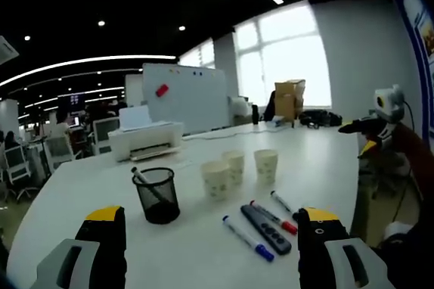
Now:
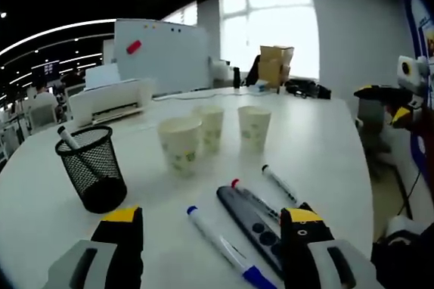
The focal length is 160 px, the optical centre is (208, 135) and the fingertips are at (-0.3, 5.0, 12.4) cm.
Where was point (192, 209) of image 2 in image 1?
[226, 217]
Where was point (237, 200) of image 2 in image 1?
[253, 212]
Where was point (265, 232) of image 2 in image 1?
[268, 228]
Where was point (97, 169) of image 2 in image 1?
[162, 197]
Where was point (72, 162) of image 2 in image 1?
[144, 191]
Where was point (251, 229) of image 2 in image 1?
[260, 226]
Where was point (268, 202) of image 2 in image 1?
[273, 212]
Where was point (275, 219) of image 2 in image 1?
[275, 221]
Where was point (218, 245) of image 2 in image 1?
[242, 236]
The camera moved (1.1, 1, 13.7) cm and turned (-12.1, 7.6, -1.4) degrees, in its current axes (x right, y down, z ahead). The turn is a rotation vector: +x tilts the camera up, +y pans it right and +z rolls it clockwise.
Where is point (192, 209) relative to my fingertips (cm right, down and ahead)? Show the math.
In image 1: (226, 217)
Lens distortion: too large to triangulate
Depth by eye ≈ 17.1 cm
Right of the camera ≈ -1.9 cm
Down from the camera ≈ 8.6 cm
From the fingertips = (right, down, depth) - fingertips = (-1.9, 8.6, 17.1) - (-0.3, 5.0, 12.4) = (-1.6, 3.6, 4.7) cm
Between the fingers? no
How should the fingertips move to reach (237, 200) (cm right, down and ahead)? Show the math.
In image 1: (253, 212)
Lens distortion: too large to triangulate
Depth by eye ≈ 18.2 cm
Right of the camera ≈ 3.6 cm
Down from the camera ≈ 7.9 cm
From the fingertips = (right, down, depth) - fingertips = (3.6, 7.9, 18.2) - (-0.3, 5.0, 12.4) = (3.9, 2.9, 5.8) cm
Between the fingers? no
